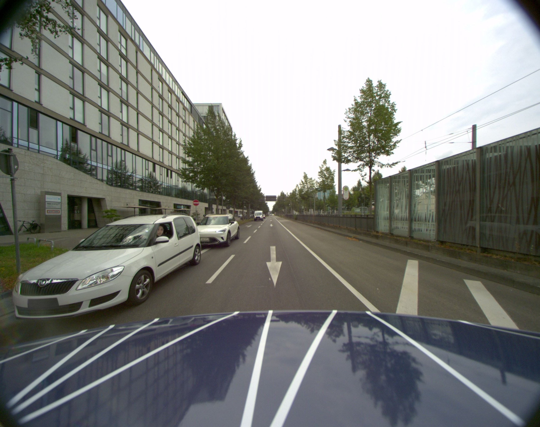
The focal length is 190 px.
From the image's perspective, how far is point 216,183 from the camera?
1827cm

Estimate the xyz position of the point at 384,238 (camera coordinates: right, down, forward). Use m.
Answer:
(5.24, 1.07, 8.80)

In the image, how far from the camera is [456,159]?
17.6ft

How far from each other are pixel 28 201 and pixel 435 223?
25809 millimetres

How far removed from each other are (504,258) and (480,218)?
1.00 metres

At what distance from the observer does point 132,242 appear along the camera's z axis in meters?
5.35

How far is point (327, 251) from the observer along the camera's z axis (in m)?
8.07

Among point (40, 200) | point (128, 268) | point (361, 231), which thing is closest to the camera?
point (128, 268)

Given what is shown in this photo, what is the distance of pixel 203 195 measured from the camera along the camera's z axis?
5373 centimetres

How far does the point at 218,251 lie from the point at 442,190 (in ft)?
28.5

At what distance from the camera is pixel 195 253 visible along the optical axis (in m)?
5.94

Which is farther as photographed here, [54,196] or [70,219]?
[70,219]

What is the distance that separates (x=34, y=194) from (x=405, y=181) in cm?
2569

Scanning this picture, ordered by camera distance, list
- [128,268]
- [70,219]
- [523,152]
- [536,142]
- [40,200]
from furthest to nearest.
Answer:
[70,219], [40,200], [523,152], [536,142], [128,268]

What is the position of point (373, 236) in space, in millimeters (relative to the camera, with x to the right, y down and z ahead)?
(5110, 1059, 9485)

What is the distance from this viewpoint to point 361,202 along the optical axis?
200 feet

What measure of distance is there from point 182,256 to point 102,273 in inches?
79.5

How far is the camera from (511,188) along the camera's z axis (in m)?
4.28

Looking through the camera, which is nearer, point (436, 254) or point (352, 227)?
point (436, 254)

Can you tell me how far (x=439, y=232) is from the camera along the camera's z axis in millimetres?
5949

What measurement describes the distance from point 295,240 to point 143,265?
902 centimetres

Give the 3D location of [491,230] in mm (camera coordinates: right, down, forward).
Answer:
(5443, 377, 4683)
